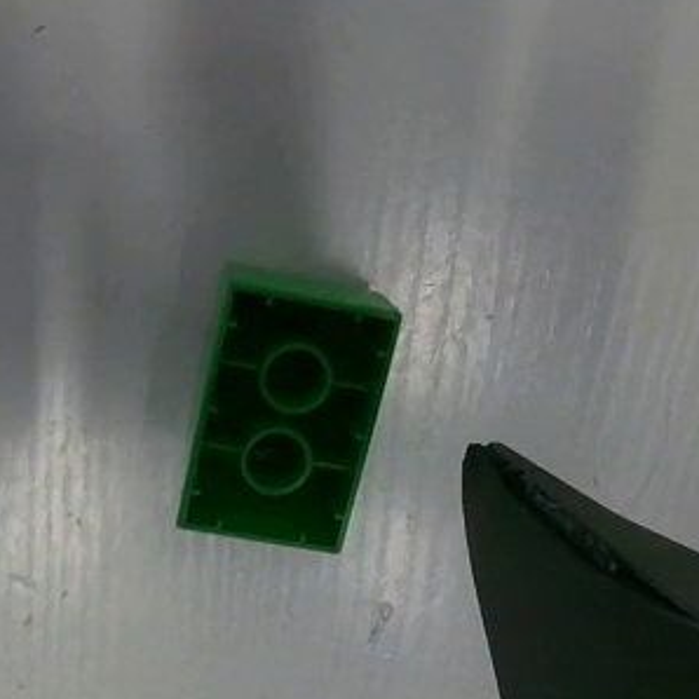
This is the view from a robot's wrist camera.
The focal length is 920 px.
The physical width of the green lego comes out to three centimetres.
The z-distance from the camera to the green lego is seventeen centimetres.
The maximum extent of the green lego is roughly five centimetres.
